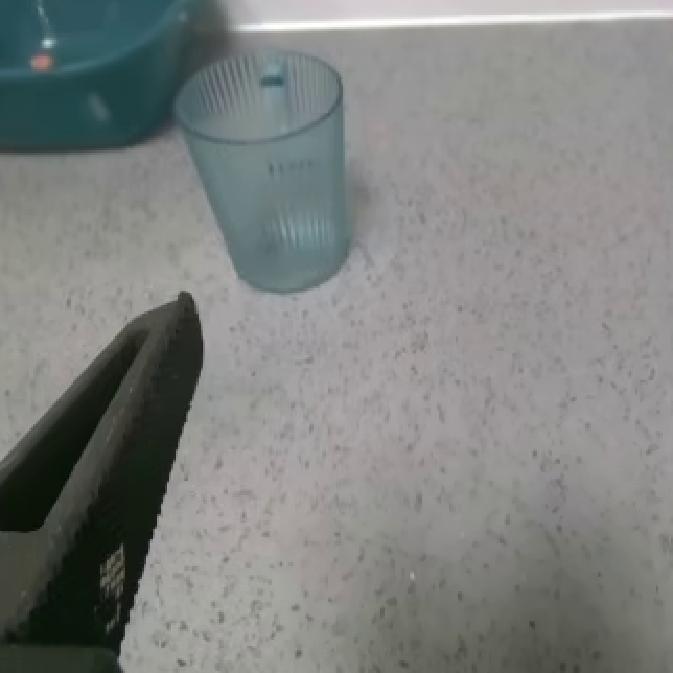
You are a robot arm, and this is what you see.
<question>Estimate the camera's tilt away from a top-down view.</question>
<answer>41 degrees</answer>
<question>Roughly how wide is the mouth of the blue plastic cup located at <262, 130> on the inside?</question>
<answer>8.0cm</answer>
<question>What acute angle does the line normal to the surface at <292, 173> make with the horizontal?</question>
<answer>2 degrees</answer>
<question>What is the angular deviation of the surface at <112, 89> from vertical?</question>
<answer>21 degrees</answer>
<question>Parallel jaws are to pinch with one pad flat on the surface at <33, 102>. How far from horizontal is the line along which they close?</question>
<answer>20 degrees</answer>
